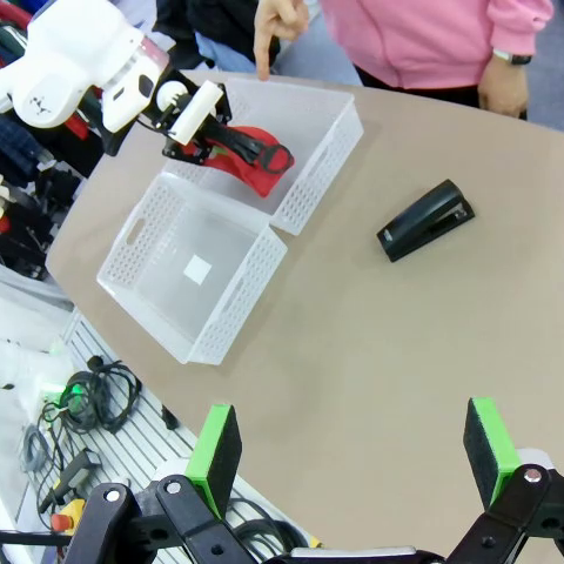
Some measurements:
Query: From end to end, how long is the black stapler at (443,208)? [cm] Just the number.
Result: 11.1
